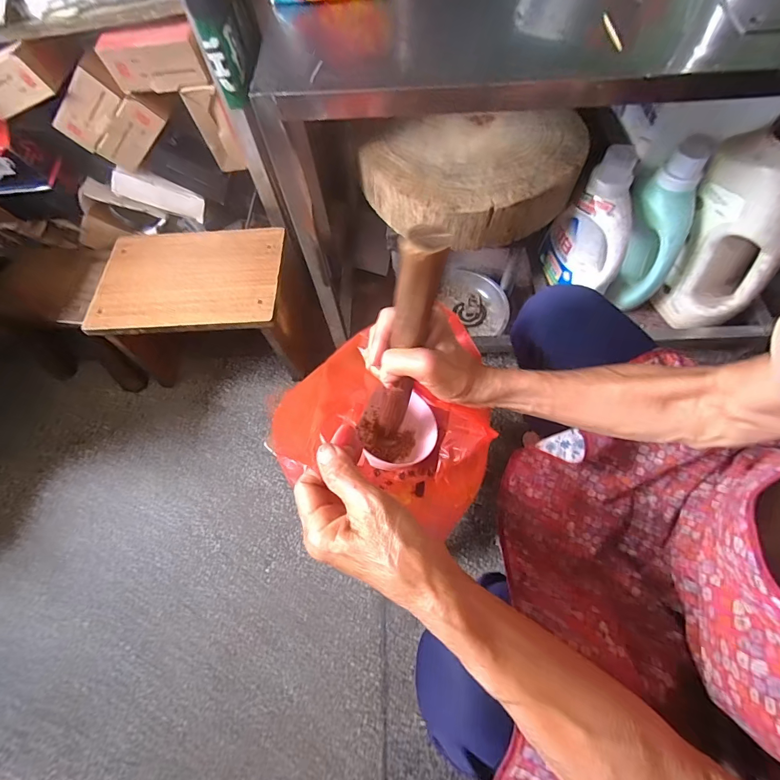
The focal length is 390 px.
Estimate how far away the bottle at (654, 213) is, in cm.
68.1
